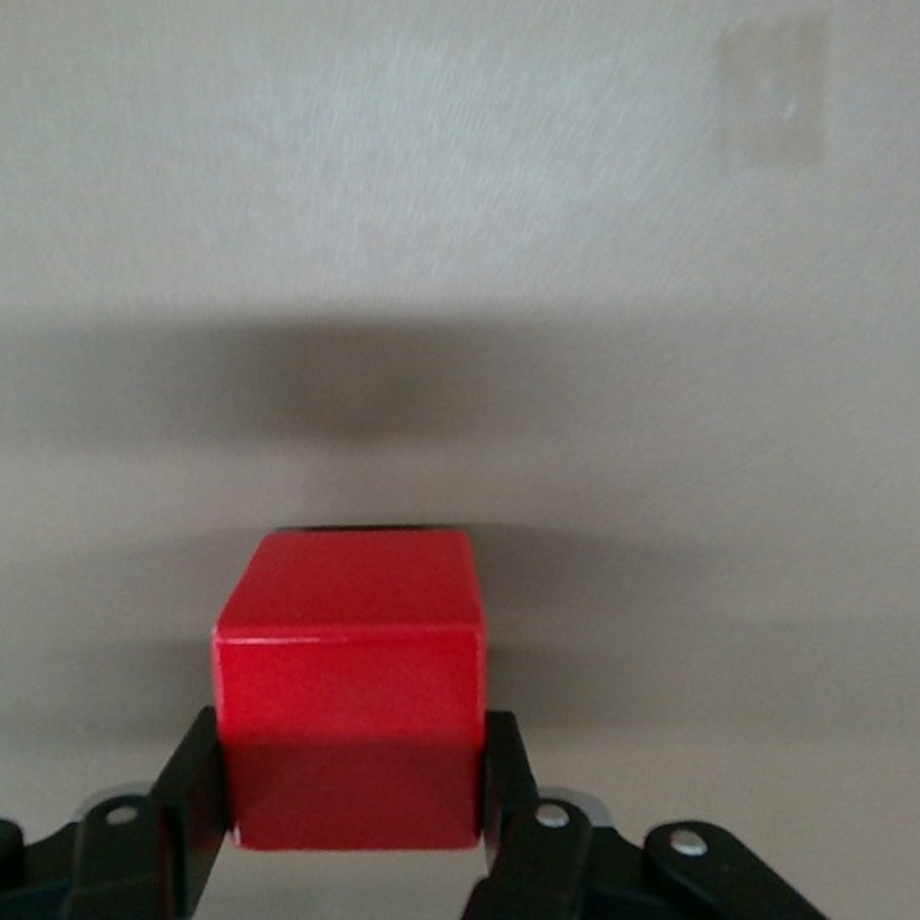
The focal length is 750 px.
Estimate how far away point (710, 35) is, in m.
0.154
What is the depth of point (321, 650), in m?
0.132
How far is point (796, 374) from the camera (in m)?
0.173
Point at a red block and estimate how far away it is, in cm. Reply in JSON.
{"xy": [351, 633], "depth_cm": 13.2}
